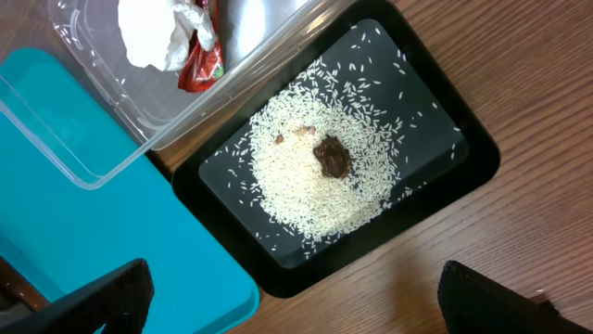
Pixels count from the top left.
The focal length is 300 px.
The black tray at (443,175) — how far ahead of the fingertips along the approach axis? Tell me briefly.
0.198 m.
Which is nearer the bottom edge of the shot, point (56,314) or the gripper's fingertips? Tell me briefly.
Point (56,314) is nearer the bottom of the shot than the gripper's fingertips.
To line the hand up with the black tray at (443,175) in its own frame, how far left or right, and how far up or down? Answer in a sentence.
The gripper should go 0.148 m to the right and 0.062 m down.
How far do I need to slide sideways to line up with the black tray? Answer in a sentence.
It's 0.148 m to the right.
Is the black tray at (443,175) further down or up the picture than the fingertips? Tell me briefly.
In the picture, the black tray at (443,175) appears further up.
